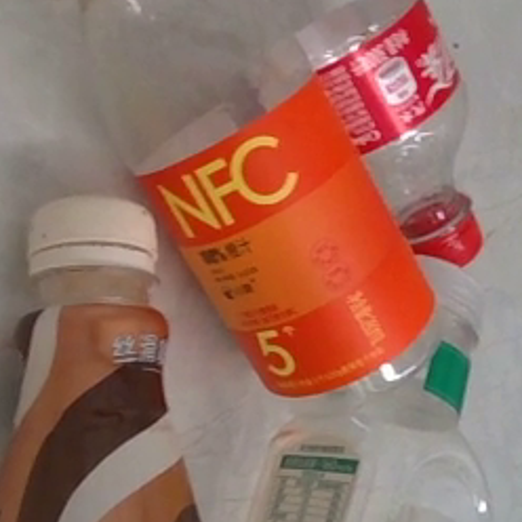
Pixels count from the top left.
Q1. Tap the red label at <396, 78> on its right side, camera view. Does the red label at <396, 78> end up closer or farther, relative to the orange label at <276, 215>?
A1. closer

Q2. Is a rightward move in the image the correct choice for getting from the red label at <396, 78> to the orange label at <276, 215>?
A2. no

